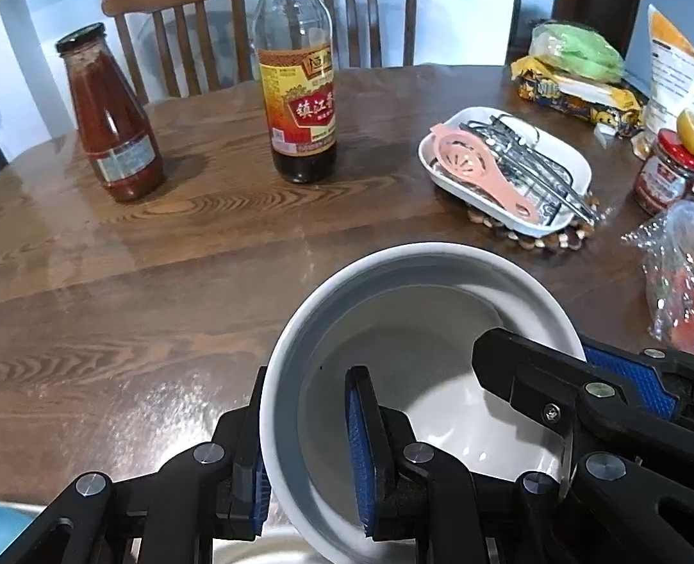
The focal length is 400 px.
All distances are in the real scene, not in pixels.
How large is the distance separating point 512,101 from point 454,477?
0.55 meters

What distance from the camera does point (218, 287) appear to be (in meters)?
0.29

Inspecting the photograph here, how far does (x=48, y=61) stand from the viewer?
0.91m

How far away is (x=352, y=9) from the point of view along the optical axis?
0.95 metres

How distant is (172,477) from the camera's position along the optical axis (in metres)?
0.07

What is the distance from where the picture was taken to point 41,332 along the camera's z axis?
0.26m

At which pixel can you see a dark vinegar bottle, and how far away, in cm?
(299, 54), 25.7 cm

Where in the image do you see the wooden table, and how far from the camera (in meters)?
(63, 325), 0.267 meters

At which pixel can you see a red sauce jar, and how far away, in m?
(113,119), 0.288 m

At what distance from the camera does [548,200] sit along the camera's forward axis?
30.9 centimetres

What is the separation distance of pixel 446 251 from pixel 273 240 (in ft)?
0.81

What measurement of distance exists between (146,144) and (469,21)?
131.7 cm

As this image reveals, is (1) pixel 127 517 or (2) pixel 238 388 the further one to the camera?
(2) pixel 238 388

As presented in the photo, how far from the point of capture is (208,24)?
36.73 inches

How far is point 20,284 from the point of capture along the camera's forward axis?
292 millimetres

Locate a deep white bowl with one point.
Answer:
(401, 401)

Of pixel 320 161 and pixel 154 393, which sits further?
pixel 320 161

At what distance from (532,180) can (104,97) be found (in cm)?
39.2

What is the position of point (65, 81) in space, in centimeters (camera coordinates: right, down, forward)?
(-98.3, -71.3, 99.9)

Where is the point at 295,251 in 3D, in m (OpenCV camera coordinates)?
(-0.041, -0.024, 0.314)

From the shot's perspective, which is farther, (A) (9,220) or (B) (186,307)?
(A) (9,220)
